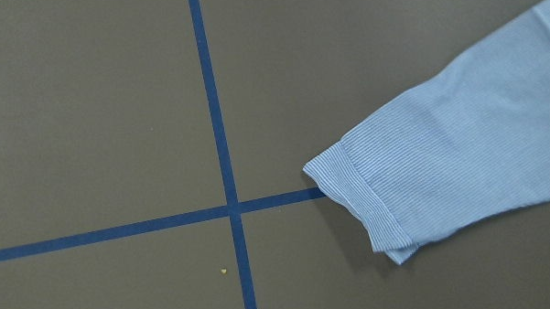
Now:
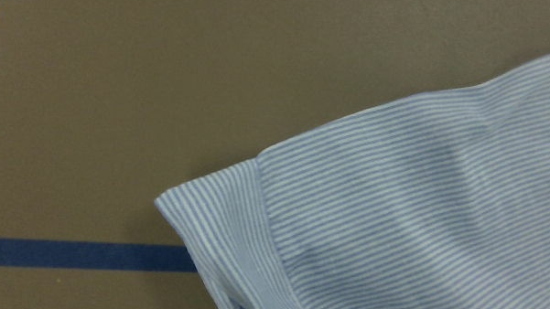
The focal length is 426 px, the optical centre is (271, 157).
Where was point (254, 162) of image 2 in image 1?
[339, 142]
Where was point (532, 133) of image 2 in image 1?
[471, 90]
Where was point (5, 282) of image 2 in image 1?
[260, 216]
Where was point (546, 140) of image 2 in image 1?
[480, 91]
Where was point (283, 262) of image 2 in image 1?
[365, 181]
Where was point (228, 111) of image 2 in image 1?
[323, 125]
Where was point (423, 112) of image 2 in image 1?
[411, 98]
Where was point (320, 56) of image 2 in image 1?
[356, 89]
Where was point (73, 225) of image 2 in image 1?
[278, 188]
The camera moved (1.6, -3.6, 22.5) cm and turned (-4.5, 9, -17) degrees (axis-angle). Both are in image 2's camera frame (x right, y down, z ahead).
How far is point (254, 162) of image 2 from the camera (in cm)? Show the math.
In image 1: (339, 142)
Lens distortion: small
Corrected for the turn = (339, 142) rotated by (4.5, -9, 17) degrees = (279, 120)
Parallax in y = 120 − 162 = -42 px
Pixels from centre = 120 − 157 = -37 px
Depth = (focal length × move down − pixels from centre × move ahead) / parallax = (426 × (-3.6) − (-37) × 22.5) / (-42) = (-1533.6 − (-832.5)) / (-42) = -701.1 / (-42) = 16.7 cm
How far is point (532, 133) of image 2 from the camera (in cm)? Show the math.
In image 1: (471, 90)
Lens distortion: small
Corrected for the turn = (471, 90) rotated by (4.5, -9, 17) degrees = (411, 110)
Parallax in x = 411 − 532 = -121 px
Pixels from centre = 411 − 271 = 140 px
Depth = (focal length × move right − pixels from centre × move ahead) / parallax = (426 × 1.6 − 140 × 22.5) / (-121) = (681.6 − 3150) / (-121) = -2468.4 / (-121) = 20.4 cm
